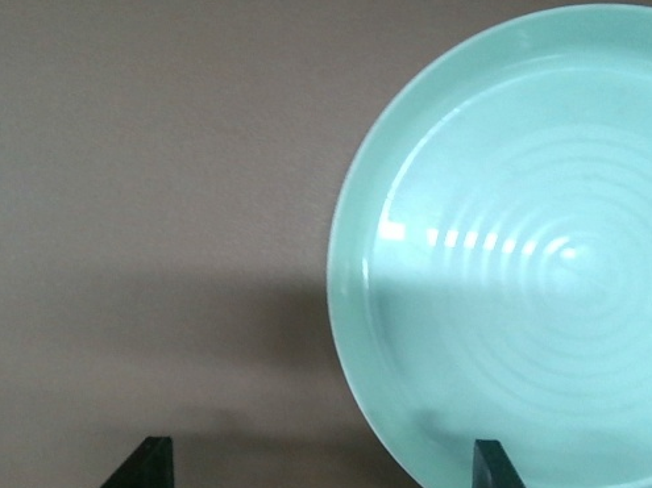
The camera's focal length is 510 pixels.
Looking at this photo, what's the depth of the round pale mint-green plate at [565, 265] in meters? -> 0.181 meters.
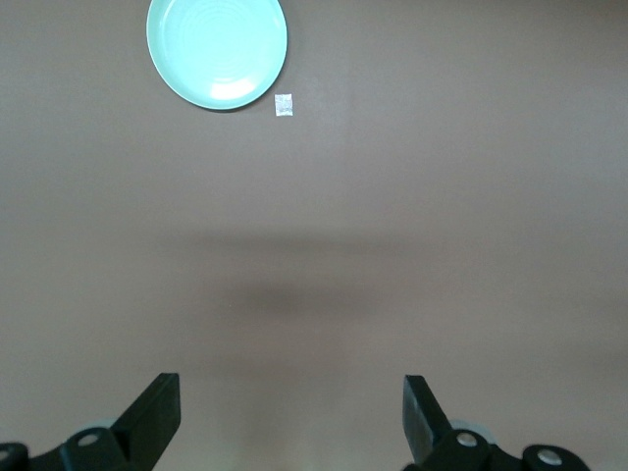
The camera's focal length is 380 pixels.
Looking at this photo, what's the depth of the small white square at [285, 105] in meters? -> 0.537 meters.
